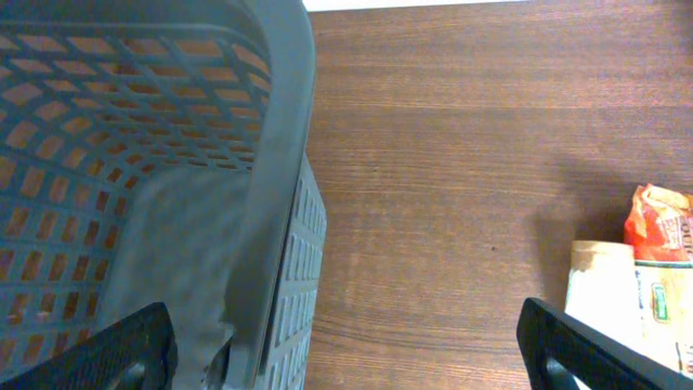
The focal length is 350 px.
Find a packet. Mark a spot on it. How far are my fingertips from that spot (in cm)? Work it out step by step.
Where the fingertips would meet: pixel (344, 320), depth ≈ 9.5 cm
Packet: pixel (661, 221), depth ≈ 30.3 cm
Forward = object depth - fingertip depth = 30.3 - 9.5 = 20.8 cm
Right of the fingertips ≈ 27.4 cm
Down from the fingertips ≈ -1.1 cm
Distance = sqrt(forward^2 + right^2 + down^2) = sqrt(20.8^2 + 27.4^2 + (-1.1)^2) = 34.4 cm
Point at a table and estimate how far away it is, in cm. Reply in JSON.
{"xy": [455, 163], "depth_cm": 40.5}
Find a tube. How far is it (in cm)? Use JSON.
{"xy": [601, 293], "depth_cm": 31.6}
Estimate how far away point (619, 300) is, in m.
0.311
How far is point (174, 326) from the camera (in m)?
0.371
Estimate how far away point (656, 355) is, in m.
0.297
